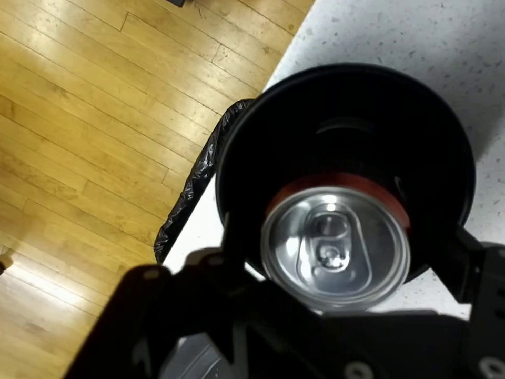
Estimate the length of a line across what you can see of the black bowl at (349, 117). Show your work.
True size ≈ 11.3 cm
Edge pixels: (216, 184), (462, 129)
Size in the image = √((462 − 216)² + (184 − 129)²) = 252 px
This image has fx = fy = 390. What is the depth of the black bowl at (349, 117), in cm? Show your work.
Depth = focal length × true size / size in the image = 390 × 11.3 / 252 = 17.5 cm
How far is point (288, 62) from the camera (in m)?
0.213
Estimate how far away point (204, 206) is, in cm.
27.1
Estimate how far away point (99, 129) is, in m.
1.136
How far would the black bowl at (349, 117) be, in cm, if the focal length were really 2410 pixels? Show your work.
Depth = focal length × true size / size in the image = 2410 × 11.3 / 252 = 108.1 cm
